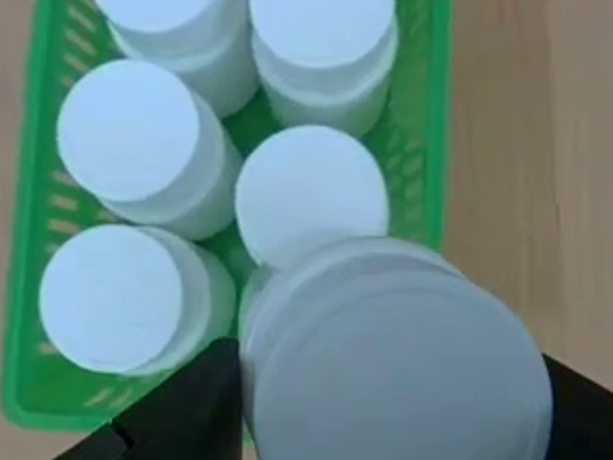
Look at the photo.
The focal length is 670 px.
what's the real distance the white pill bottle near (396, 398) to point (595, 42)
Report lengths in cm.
20.1 cm.

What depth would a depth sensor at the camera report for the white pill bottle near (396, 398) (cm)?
7.8 cm.

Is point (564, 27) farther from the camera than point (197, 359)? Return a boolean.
True

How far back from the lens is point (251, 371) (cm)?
8.6 cm.

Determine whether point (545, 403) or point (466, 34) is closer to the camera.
Point (545, 403).

